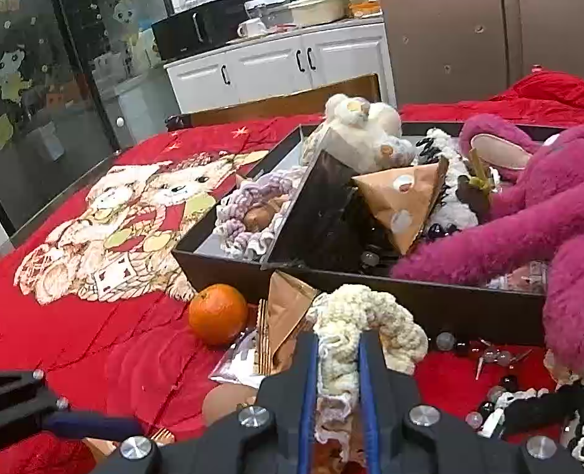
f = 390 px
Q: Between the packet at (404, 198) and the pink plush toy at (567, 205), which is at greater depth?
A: The packet.
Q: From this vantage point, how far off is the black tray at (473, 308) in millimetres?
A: 169 millimeters.
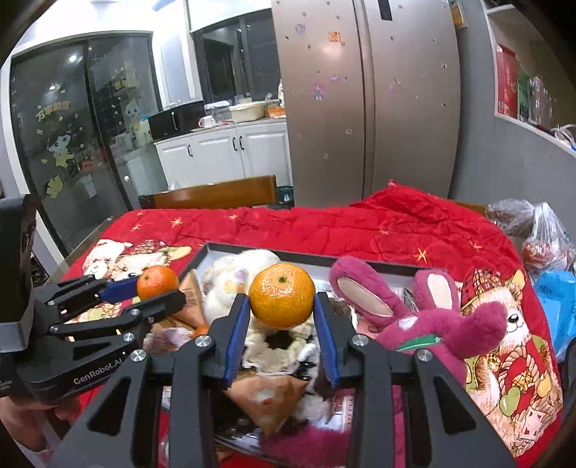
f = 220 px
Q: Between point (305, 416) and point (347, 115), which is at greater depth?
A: Point (347, 115).
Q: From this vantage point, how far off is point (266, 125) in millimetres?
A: 1420 millimeters.
